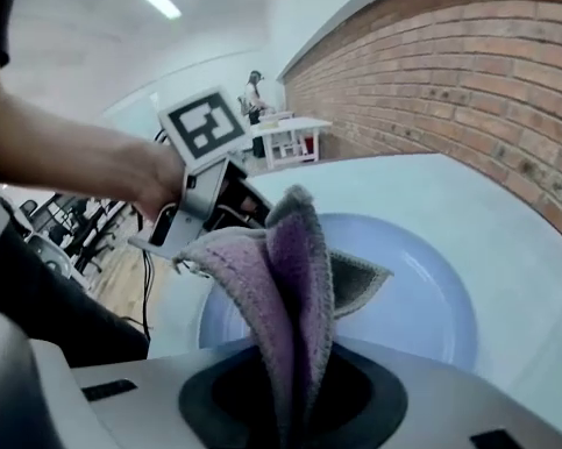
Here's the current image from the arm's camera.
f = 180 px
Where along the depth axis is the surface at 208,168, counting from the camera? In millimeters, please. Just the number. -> 140
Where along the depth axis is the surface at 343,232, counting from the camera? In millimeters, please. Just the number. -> 216
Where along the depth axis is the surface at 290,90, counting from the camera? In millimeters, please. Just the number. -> 2543
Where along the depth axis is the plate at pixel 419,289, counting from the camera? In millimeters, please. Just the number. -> 144
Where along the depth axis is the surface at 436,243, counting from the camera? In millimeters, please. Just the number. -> 196
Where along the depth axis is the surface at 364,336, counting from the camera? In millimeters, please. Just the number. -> 127
